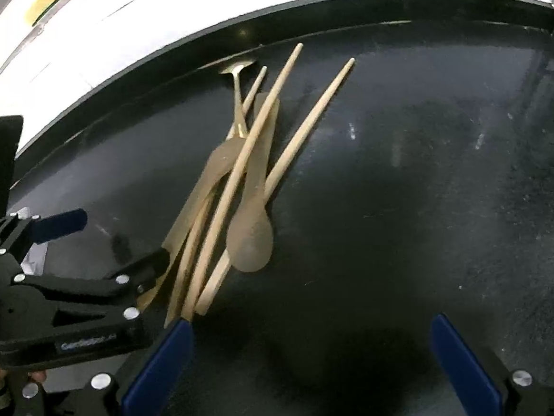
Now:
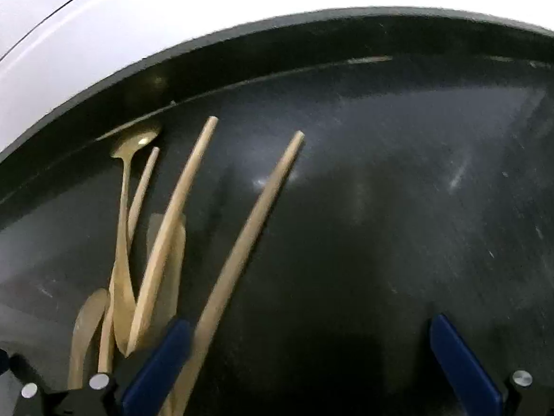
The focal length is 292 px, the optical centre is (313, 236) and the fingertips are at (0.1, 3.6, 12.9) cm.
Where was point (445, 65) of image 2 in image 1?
[452, 27]
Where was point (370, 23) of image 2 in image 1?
out of view
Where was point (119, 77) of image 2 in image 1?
[221, 26]
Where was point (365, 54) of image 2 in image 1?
[393, 18]
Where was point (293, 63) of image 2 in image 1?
[344, 23]
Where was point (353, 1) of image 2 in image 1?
out of view
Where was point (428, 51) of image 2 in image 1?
[438, 17]
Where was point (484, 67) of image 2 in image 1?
[484, 30]
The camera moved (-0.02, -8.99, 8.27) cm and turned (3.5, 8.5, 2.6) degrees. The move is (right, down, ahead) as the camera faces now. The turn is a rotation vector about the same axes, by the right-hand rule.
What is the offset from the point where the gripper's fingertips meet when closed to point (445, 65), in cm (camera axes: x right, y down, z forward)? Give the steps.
Same point in image 1: (452, 27)
Lens distortion: too large to triangulate
Estimated depth ≈ 19.9 cm
Right of the camera ≈ 11.3 cm
Down from the camera ≈ -14.7 cm
From the fingertips = (right, down, depth) − fingertips = (11.3, -14.7, 19.9) − (0.1, 3.6, 12.9) = (11.2, -18.3, 7.0) cm
Between the fingers? no
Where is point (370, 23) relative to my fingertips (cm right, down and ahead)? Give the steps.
Same point in image 1: out of view, so can't triangulate
Estimated depth ≈ 16.9 cm
Right of the camera ≈ 4.2 cm
Down from the camera ≈ -15.7 cm
From the fingertips = (right, down, depth) − fingertips = (4.2, -15.7, 16.9) − (0.1, 3.6, 12.9) = (4.1, -19.3, 4.0) cm
Between the fingers? no
